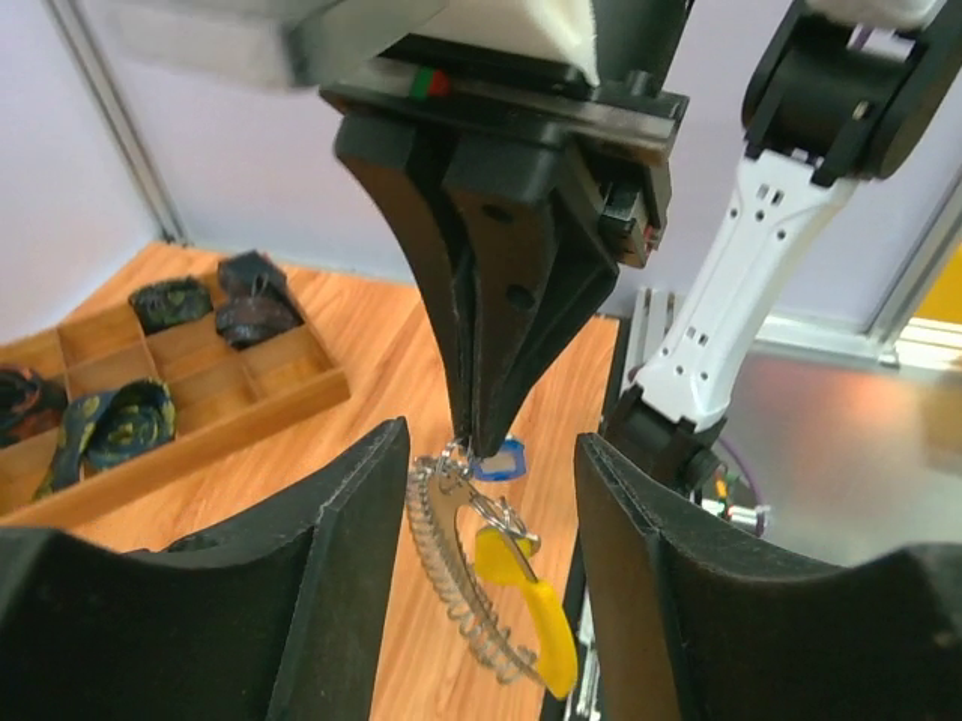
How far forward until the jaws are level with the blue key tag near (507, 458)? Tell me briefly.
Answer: About 3.2 cm.
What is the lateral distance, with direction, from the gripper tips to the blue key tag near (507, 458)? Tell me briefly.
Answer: It's 0.6 cm to the right.
